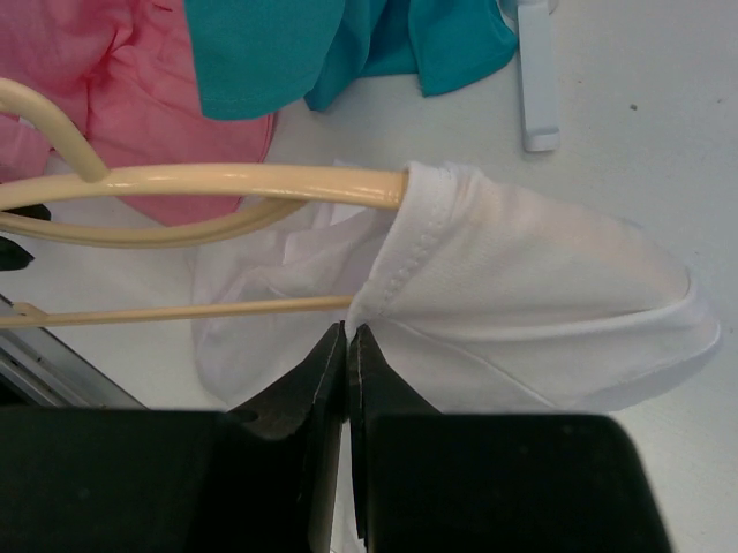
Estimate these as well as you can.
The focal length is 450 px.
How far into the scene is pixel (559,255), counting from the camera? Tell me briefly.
The depth is 14.2cm.

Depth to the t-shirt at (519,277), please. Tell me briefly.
14.5cm.

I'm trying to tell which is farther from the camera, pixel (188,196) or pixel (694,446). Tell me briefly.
That's pixel (188,196).

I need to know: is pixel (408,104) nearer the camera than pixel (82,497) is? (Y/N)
N

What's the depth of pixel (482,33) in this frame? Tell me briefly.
The depth is 43.3cm.

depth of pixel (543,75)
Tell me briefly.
Depth: 42.4cm.

